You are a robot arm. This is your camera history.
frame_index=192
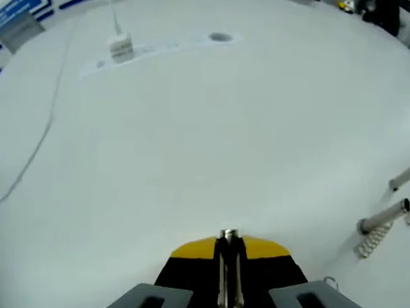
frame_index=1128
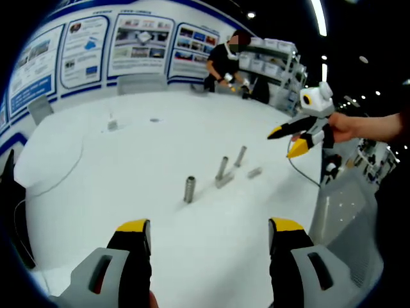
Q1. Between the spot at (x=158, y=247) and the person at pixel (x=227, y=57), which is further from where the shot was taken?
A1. person at pixel (x=227, y=57)

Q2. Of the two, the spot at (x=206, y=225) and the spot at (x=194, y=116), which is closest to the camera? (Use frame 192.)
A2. spot at (x=206, y=225)

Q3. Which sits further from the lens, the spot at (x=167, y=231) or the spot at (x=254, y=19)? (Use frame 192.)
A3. spot at (x=254, y=19)

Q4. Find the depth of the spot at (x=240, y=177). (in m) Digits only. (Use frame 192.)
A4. 0.16

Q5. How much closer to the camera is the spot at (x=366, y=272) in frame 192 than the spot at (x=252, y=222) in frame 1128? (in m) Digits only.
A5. 0.11

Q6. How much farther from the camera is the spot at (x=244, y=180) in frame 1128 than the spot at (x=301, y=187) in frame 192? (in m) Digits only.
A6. 0.16

